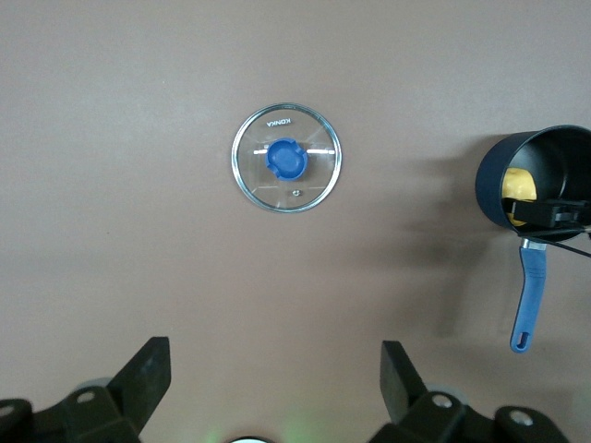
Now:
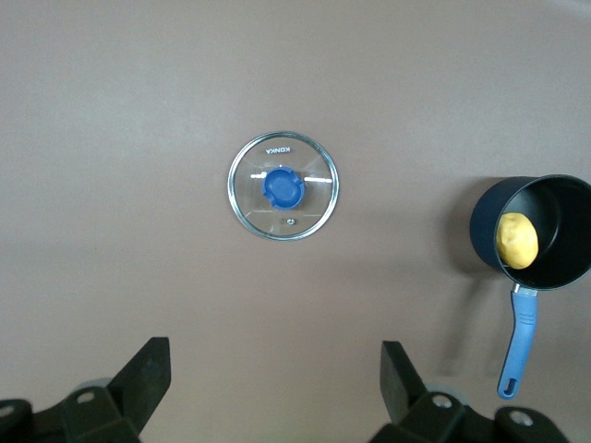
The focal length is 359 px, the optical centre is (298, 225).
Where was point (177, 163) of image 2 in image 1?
[180, 143]
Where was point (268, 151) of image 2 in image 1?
[269, 124]
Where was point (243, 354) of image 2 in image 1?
[259, 327]
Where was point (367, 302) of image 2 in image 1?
[377, 268]
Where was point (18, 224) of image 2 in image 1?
[31, 215]
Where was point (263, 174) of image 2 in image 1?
[266, 148]
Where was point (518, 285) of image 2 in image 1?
[526, 240]
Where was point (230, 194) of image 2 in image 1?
[234, 170]
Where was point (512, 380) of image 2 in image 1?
[524, 334]
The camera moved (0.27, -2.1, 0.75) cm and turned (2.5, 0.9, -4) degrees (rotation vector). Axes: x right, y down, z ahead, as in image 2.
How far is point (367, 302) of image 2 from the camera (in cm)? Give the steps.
Same point in image 1: (377, 268)
Lens distortion: small
With the camera's turn undone = (377, 268) rotated by (-2.5, -0.9, 4) degrees = (368, 289)
Shift in y = 289 - 302 = -13 px
Pixels from centre = 289 - 225 = 64 px
Depth = (focal length · move down - pixels from centre · move ahead) / shift = (359 · (-2.1) - 64 · 0.75) / (-13) = (-753.9 - 48) / (-13) = -801.9 / (-13) = 61.7 cm
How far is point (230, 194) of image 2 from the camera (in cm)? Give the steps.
Same point in image 1: (234, 170)
Lens distortion: small
With the camera's turn undone = (234, 170) rotated by (-2.5, -0.9, 4) degrees = (232, 181)
Shift in y = 181 - 194 = -13 px
Pixels from centre = 181 - 225 = -44 px
Depth = (focal length · move down - pixels from centre · move ahead) / shift = (359 · (-2.1) - (-44) · 0.75) / (-13) = (-753.9 - (-33)) / (-13) = -720.9 / (-13) = 55.5 cm
